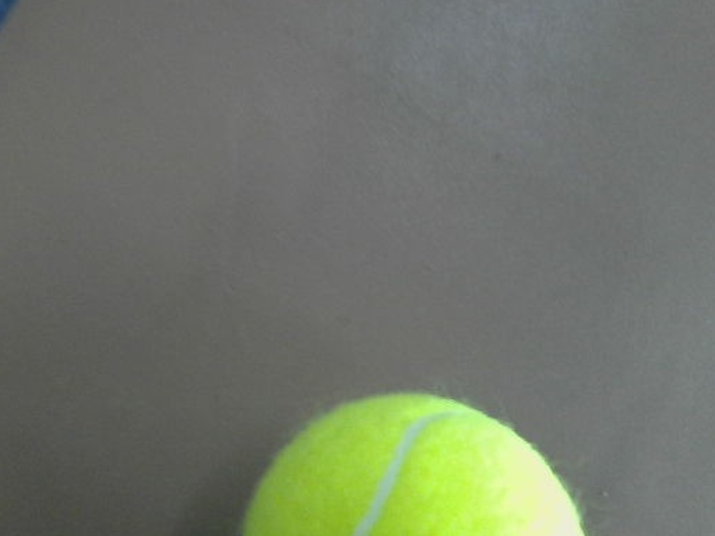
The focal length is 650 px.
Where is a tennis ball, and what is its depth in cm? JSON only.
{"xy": [401, 483], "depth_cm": 14.2}
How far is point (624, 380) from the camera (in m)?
0.23
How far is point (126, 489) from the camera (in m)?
0.21
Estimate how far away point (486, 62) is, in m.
0.23
